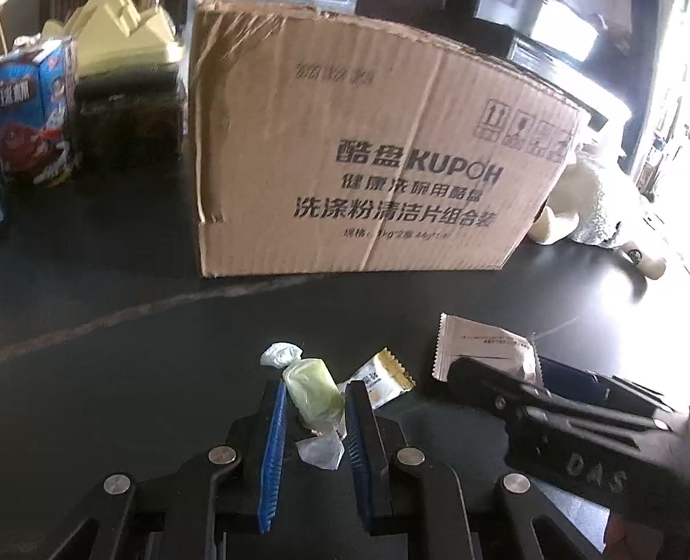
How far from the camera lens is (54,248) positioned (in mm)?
187

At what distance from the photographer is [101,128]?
23.6cm

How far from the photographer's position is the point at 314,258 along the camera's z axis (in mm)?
209

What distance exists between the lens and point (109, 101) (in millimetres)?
232

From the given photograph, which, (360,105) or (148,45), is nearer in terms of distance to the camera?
(360,105)

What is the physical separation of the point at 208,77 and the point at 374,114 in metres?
0.074

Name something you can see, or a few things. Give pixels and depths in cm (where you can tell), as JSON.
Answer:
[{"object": "pale green wrapped candy", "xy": [312, 394], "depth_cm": 11.9}, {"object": "blue-red snack box", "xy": [32, 120]}, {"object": "dark container", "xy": [129, 120], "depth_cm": 24.5}, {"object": "small gold-edged white snack packet", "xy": [382, 379], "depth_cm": 16.8}]

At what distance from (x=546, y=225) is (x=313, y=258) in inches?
9.74

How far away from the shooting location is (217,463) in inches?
2.68

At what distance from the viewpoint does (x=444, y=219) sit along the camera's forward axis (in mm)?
210

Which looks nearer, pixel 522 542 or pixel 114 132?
pixel 522 542

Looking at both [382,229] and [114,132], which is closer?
[382,229]

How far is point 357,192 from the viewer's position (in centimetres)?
17.9

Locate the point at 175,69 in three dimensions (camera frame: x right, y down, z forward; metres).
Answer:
(-0.164, -0.217, 0.276)

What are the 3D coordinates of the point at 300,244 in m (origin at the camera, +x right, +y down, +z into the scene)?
(-0.025, -0.020, 0.197)

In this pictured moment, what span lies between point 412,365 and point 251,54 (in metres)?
0.172

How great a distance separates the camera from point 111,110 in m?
0.229

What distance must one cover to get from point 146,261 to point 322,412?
157 millimetres
